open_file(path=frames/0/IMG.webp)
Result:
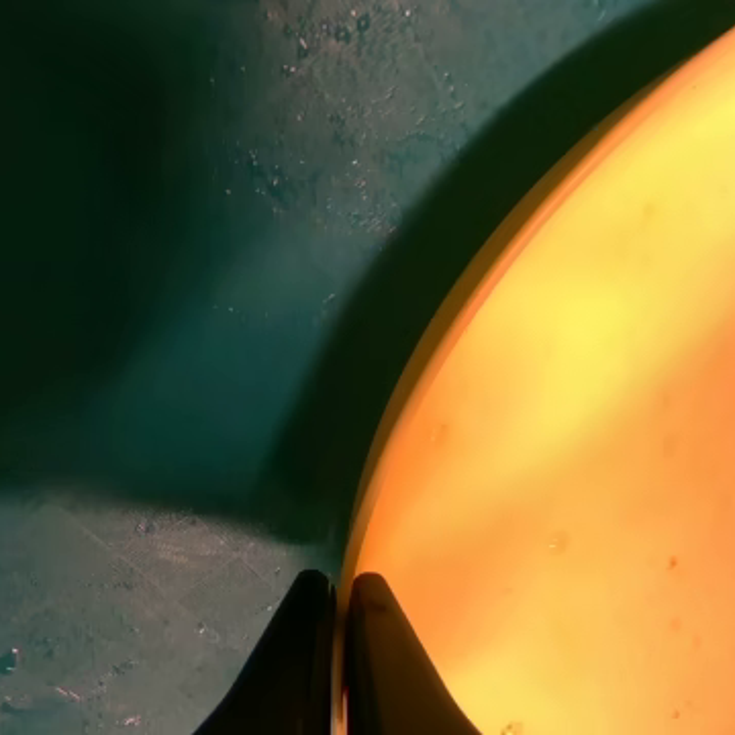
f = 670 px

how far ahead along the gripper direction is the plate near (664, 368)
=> Estimated 25mm.
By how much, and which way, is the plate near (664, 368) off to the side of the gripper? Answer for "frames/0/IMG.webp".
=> Looks like 53mm to the right.
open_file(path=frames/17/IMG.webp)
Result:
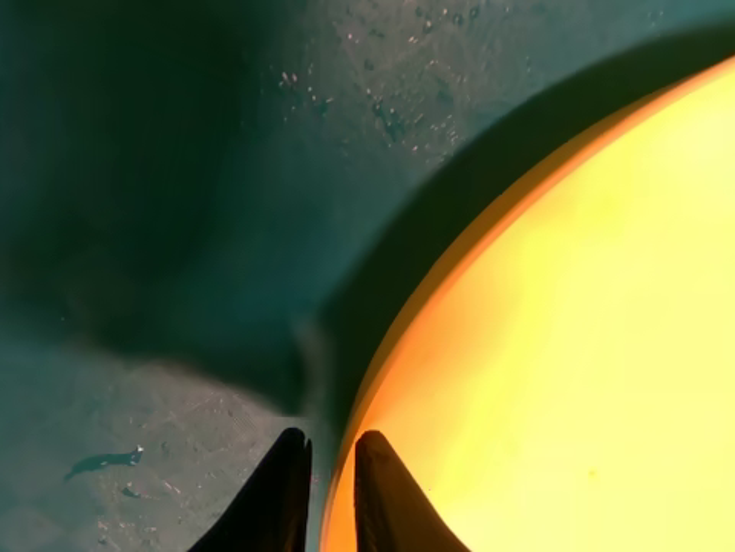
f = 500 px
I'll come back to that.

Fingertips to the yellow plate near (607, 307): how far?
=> Distance is 65mm.
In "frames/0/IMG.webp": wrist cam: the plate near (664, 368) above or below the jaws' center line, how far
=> 25mm up in the wrist view.
